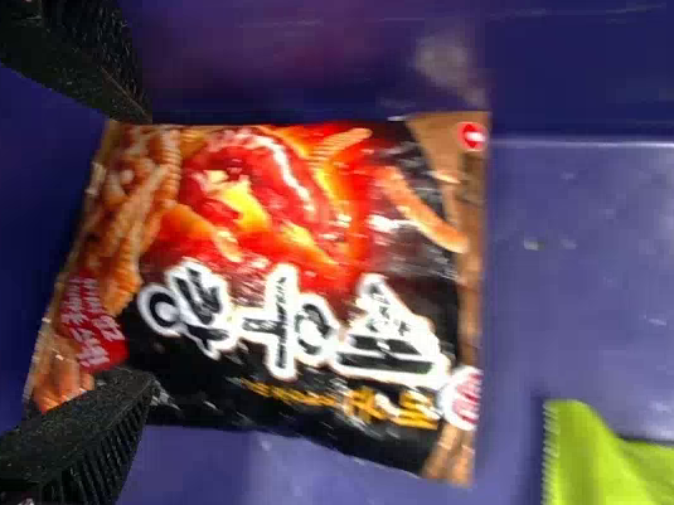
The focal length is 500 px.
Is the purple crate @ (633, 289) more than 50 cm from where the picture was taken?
no

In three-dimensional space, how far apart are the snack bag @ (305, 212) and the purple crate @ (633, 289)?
I get 15.4 cm.

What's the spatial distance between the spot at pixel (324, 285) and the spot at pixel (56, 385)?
Estimated: 14.0 cm.

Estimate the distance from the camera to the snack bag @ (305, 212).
It's 21.7 cm away.

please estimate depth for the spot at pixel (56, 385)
I'd estimate 23.7 cm.

